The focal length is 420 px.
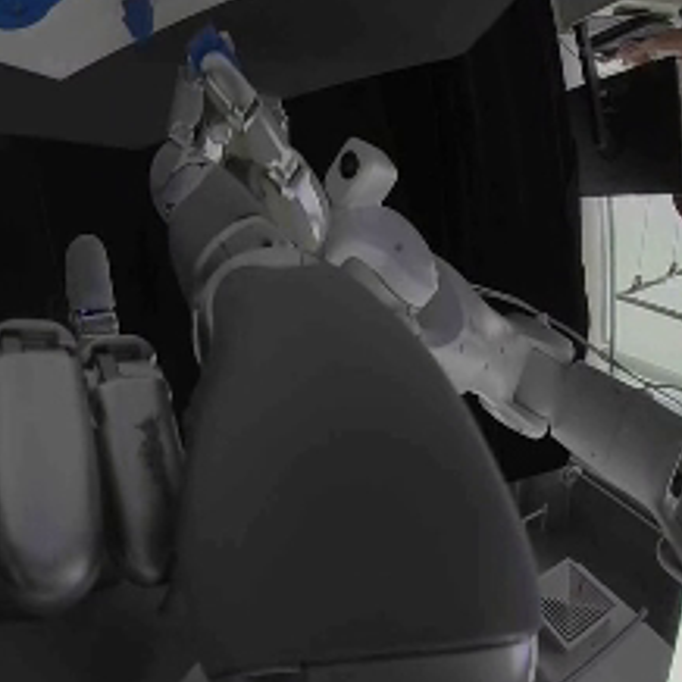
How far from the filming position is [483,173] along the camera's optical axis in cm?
151.5

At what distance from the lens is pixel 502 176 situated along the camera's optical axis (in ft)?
4.92

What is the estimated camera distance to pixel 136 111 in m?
0.46

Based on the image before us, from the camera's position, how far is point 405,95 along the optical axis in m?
1.49

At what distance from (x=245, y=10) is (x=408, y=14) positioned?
197 millimetres

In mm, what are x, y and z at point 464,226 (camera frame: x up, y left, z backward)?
(331, -473, -1569)

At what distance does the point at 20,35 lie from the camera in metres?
0.19

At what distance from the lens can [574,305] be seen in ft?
4.89

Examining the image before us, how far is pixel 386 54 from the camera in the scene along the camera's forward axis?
557mm

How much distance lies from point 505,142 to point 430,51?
1040 millimetres

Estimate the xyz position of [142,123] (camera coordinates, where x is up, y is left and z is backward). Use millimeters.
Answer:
(258, 274, -526)

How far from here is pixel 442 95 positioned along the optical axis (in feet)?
4.87

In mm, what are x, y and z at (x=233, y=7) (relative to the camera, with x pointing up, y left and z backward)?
(221, 74, -297)

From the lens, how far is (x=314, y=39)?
42.6cm
